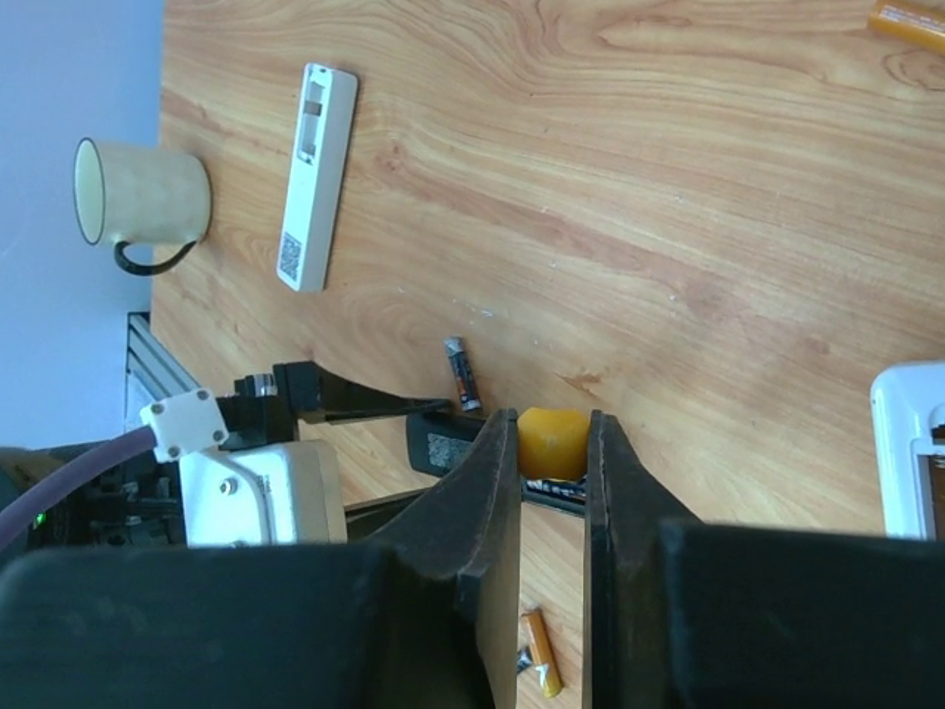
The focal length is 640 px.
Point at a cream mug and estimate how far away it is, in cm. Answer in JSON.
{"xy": [141, 185], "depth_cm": 52.3}
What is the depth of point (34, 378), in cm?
70.7
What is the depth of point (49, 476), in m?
0.197
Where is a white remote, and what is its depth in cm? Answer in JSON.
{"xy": [328, 92], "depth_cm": 39.6}
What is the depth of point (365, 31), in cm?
39.9
